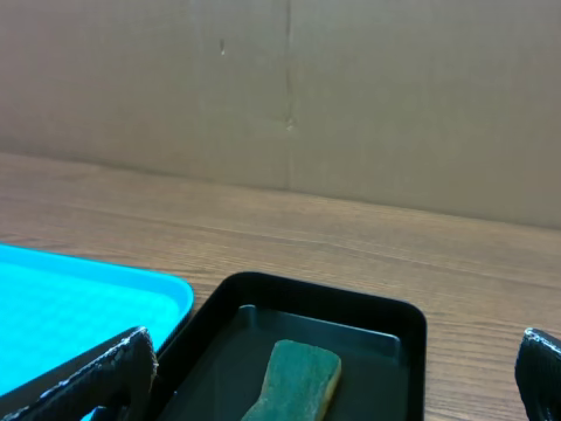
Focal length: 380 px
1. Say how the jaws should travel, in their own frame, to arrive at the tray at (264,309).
Left: 6.9 cm, then down: 17.4 cm, then forward: 22.6 cm
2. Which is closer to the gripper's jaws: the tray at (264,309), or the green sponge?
The green sponge
